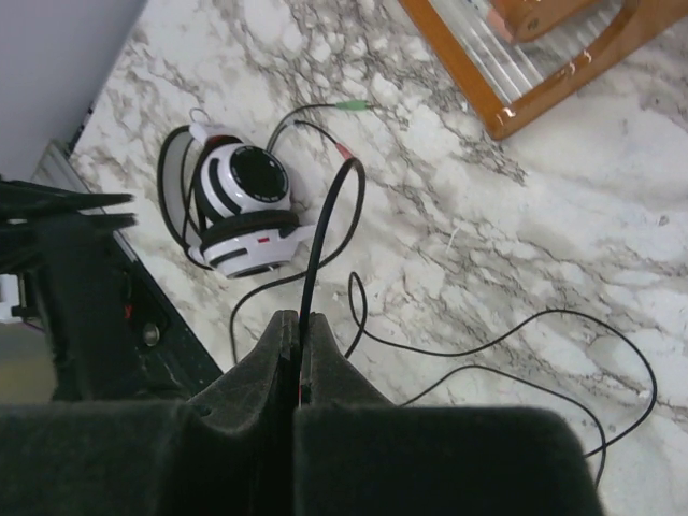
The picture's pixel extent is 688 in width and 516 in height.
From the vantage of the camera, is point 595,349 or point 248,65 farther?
point 248,65

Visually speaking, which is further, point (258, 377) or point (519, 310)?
point (519, 310)

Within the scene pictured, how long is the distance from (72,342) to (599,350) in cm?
37.4

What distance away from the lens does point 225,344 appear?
0.559 metres

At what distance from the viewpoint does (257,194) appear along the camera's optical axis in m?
0.447

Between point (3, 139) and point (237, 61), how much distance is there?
40.3 centimetres

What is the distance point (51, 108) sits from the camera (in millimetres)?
689

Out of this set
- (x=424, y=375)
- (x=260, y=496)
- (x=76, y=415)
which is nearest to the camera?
(x=76, y=415)

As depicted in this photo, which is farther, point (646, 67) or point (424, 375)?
point (424, 375)

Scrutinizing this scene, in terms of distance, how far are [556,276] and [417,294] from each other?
0.121 meters

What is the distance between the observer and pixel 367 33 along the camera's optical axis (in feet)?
1.564

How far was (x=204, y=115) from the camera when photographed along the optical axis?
1.891 feet

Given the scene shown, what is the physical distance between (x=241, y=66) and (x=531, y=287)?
407mm

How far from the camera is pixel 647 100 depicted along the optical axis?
36.8cm

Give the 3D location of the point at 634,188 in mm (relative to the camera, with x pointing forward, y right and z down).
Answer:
(372, 226, -54)

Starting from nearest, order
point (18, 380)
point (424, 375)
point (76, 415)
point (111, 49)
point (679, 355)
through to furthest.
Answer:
point (76, 415) < point (679, 355) < point (424, 375) < point (111, 49) < point (18, 380)

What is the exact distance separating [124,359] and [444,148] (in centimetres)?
33.8

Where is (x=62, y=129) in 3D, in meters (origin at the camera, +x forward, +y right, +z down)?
(0.728, -0.455, -0.208)

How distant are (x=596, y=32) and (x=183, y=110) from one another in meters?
0.462

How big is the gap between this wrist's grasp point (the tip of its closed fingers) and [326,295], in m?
0.348

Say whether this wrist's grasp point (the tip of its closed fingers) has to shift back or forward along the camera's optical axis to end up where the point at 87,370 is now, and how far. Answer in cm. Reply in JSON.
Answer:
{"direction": "forward", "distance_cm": 4.5}

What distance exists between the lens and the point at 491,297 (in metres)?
0.419

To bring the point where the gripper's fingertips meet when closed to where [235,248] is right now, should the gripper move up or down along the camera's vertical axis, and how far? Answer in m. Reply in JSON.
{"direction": "up", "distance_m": 0.028}

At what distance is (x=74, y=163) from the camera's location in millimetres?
702

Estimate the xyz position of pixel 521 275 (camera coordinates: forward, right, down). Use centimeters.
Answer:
(40.8, 15.3, 1.5)

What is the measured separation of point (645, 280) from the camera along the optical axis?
0.368 m

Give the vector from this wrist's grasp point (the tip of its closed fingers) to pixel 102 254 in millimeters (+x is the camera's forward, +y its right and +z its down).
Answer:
(62, -99, -22)
